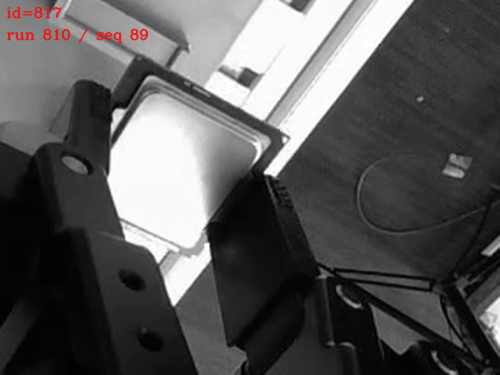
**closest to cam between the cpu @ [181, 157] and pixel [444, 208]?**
The cpu @ [181, 157] is closer to the camera.

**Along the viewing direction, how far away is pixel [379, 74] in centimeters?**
129 centimetres.

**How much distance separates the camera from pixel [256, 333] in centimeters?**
Maybe 13 centimetres.

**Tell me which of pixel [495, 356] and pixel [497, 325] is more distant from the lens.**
That's pixel [497, 325].

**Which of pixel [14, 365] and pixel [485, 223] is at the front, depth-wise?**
The nearer one is pixel [14, 365].

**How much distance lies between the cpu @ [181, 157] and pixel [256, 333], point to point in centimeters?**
They're about 4 centimetres apart.

